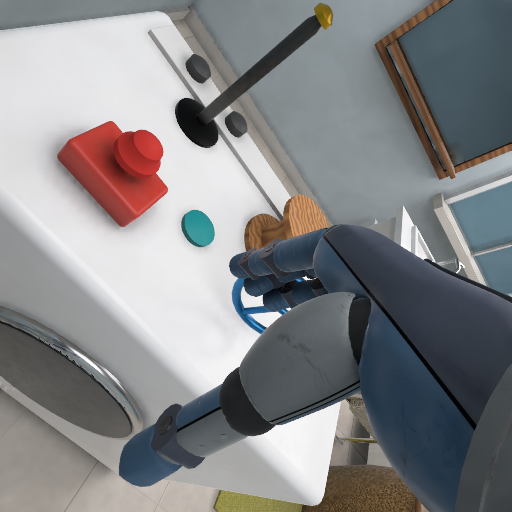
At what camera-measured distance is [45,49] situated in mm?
498

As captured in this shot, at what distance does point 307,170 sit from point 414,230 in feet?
3.520

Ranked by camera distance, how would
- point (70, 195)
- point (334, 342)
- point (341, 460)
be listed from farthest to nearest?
point (341, 460) → point (70, 195) → point (334, 342)

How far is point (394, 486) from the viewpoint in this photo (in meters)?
1.567

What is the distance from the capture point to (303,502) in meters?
0.655

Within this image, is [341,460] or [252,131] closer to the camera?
[341,460]

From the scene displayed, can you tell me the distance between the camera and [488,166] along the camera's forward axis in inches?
88.23

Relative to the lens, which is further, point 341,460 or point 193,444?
point 341,460

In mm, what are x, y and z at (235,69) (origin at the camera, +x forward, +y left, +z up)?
(2436, 149, 1355)

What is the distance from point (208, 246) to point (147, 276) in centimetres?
14.8

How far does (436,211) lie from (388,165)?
473 millimetres

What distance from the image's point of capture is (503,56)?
1.847 metres

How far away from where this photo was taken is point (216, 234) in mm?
654

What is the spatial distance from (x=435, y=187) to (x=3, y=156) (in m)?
2.624

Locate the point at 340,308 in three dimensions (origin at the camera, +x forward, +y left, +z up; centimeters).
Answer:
(7.9, -2.0, -1.2)

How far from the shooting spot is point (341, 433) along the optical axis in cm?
224.3

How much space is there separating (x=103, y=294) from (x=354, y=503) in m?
1.722

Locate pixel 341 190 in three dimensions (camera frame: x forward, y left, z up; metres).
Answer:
(2.713, -0.692, 0.530)

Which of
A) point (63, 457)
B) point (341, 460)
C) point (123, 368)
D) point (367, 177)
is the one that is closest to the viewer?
point (123, 368)

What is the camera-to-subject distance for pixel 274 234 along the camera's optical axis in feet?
2.315

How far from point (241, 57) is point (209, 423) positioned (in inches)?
106.46

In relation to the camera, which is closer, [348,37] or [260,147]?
[348,37]

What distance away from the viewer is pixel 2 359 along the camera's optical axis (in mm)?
720
